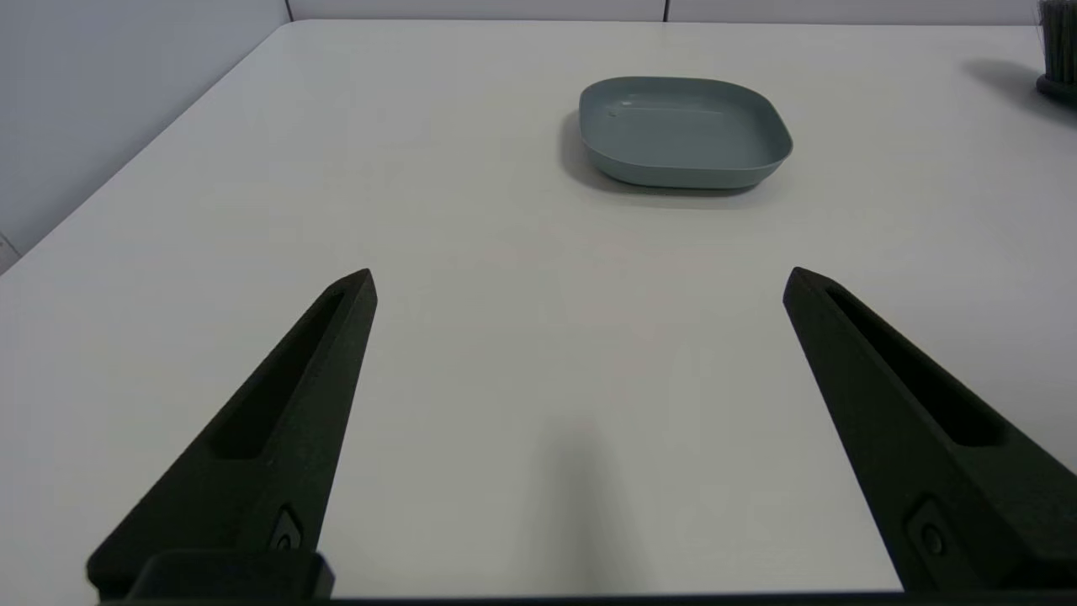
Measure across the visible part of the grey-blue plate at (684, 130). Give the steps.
True span ~ 14.0 cm
Edge pixels: (579, 128), (791, 139)
Apparent span = sqrt((791 - 579)**2 + (139 - 128)**2) = 212 px
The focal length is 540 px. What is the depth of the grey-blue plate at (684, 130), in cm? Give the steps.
Depth = focal length * true span / apparent span = 540 * 14.0 / 212 = 35.7 cm
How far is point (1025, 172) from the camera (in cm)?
36.0
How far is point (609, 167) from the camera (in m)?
0.335
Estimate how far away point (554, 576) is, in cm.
17.3
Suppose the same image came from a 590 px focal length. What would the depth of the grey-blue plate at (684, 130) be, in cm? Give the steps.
Depth = focal length * true span / apparent span = 590 * 14.0 / 212 = 39.0 cm
